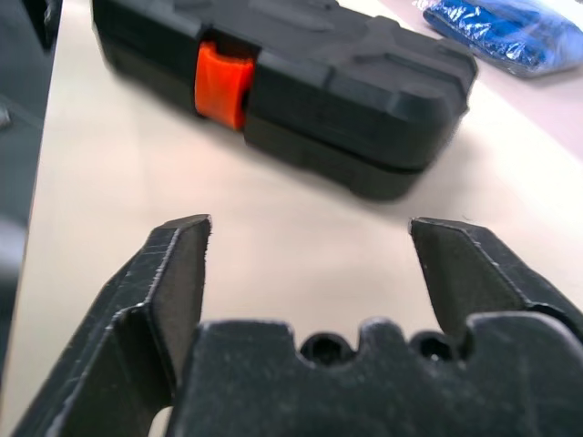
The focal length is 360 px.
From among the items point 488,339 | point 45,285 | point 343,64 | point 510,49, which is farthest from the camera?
point 510,49

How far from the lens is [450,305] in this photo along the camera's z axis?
3.21 inches

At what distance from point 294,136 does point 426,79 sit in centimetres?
7.9

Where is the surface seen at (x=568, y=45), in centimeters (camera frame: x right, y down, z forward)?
(30.8, -18.7, 39.0)

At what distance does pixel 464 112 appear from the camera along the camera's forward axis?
20.6 cm

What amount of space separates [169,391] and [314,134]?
0.147 metres

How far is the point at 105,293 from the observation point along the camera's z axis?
0.062m

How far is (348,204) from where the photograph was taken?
194mm

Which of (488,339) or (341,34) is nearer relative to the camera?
(488,339)

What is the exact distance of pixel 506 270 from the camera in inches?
2.54

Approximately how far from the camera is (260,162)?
0.206 meters

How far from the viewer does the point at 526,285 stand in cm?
6.2

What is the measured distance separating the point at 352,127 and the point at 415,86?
1.44 inches

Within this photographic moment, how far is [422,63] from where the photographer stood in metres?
0.199

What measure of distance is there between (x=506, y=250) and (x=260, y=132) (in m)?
0.153

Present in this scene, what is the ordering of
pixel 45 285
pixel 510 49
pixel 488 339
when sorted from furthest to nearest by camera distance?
pixel 510 49
pixel 45 285
pixel 488 339

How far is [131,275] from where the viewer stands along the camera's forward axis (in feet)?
0.211

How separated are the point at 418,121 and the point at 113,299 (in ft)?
0.510

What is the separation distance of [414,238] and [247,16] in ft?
0.547

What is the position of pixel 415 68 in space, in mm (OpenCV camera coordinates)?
(72, -83, 199)

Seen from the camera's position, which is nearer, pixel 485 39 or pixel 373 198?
pixel 373 198

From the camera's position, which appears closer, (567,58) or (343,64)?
(343,64)

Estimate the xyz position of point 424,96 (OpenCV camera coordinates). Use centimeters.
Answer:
(6.5, -5.7, 17.1)
